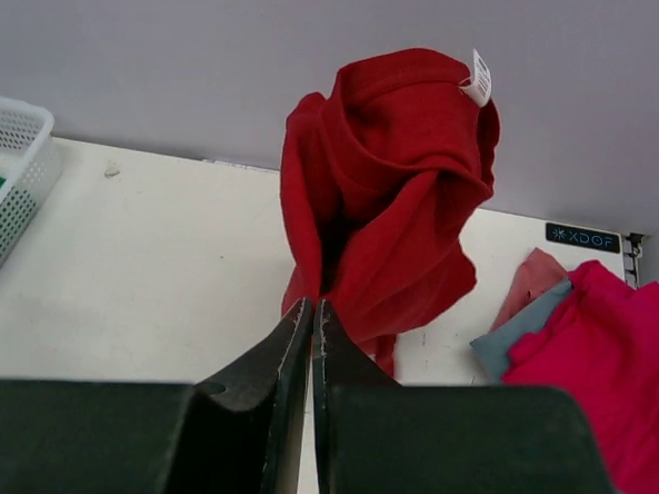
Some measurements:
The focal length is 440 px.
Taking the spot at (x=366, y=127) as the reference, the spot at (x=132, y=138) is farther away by 558 millimeters.
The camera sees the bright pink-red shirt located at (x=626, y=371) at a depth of 455 millimeters.
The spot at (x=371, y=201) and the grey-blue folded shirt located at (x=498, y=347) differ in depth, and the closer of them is the spot at (x=371, y=201).
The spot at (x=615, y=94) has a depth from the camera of 477 millimeters.
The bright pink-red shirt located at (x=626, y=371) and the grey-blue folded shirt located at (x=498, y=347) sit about 130 millimeters from each other.
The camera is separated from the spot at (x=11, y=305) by 637 millimeters.
